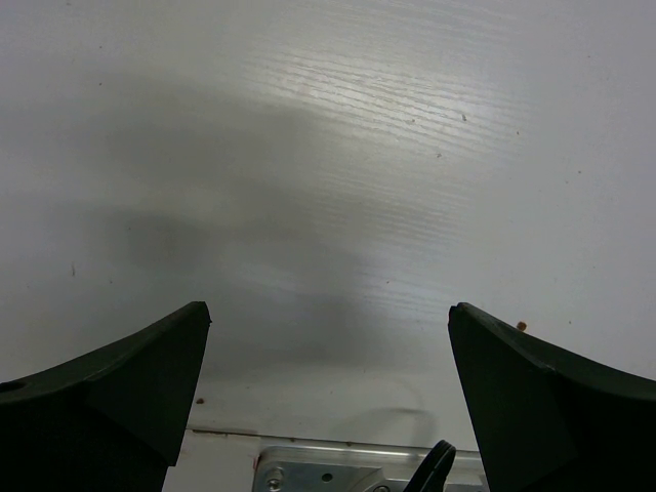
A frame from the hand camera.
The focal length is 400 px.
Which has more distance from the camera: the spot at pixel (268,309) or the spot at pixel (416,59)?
The spot at pixel (268,309)
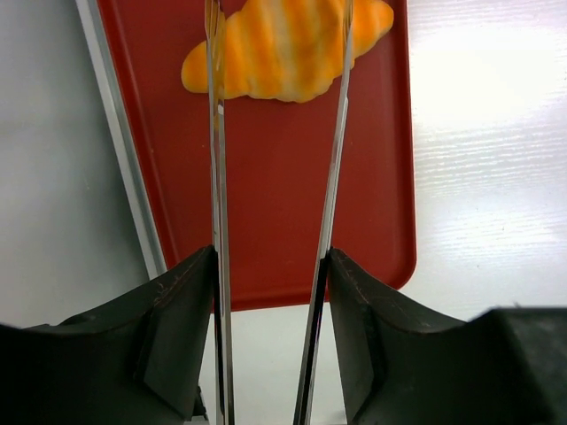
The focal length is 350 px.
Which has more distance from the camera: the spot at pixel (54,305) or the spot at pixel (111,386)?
The spot at pixel (54,305)
